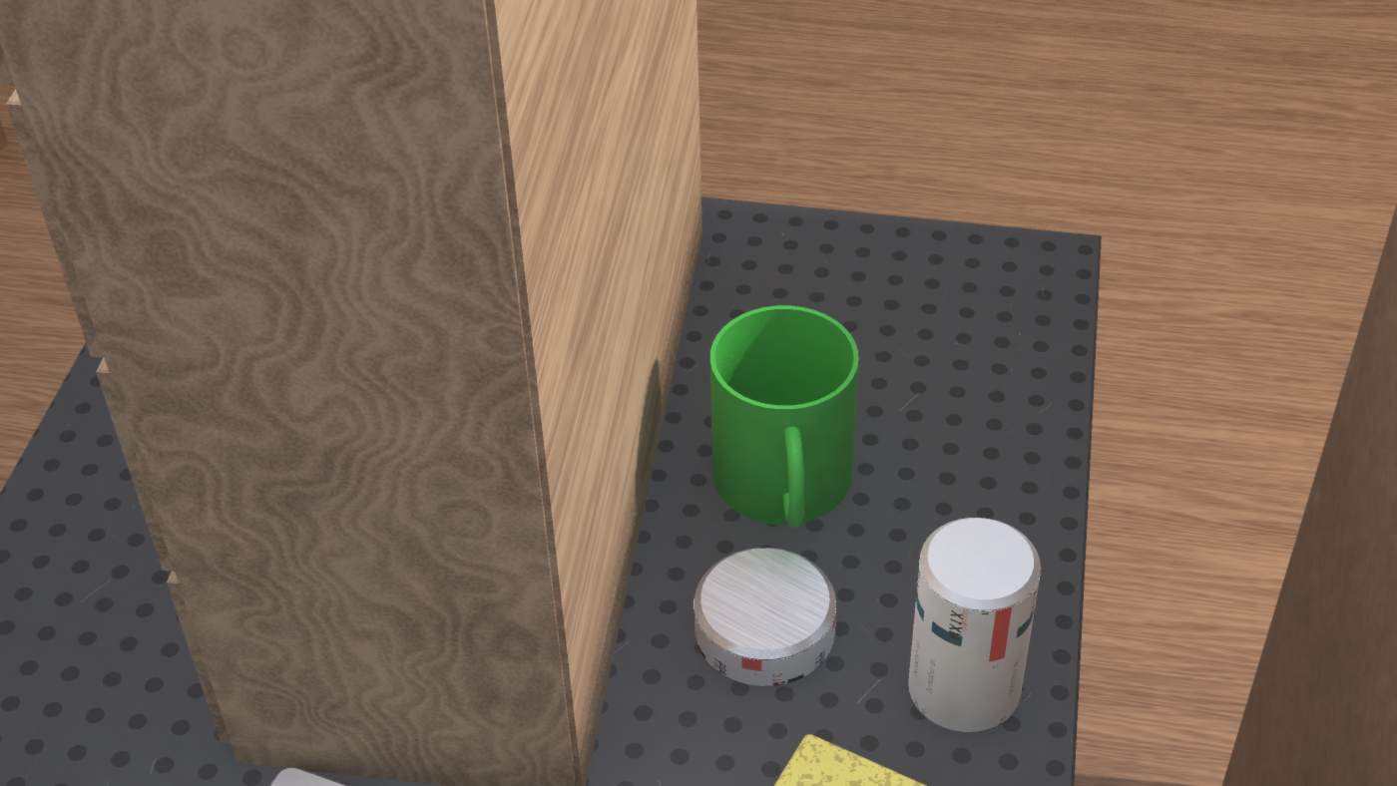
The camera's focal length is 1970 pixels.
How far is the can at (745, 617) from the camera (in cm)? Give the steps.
True size ≈ 8.3 cm
Opposite edges: (695, 617), (835, 617)
Size in pixels = 835 - 695 = 140 px
Distance from the camera = focal length * true size / size in pixels = 1970 * 8.3 / 140 = 116.8 cm
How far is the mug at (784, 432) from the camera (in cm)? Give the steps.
True size ≈ 13.8 cm
Opposite edges: (784, 306), (784, 524)
Size in pixels = 524 - 306 = 218 px
Distance from the camera = focal length * true size / size in pixels = 1970 * 13.8 / 218 = 124.7 cm
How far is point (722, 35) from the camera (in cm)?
283.6
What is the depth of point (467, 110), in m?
0.774
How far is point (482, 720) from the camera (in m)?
1.075
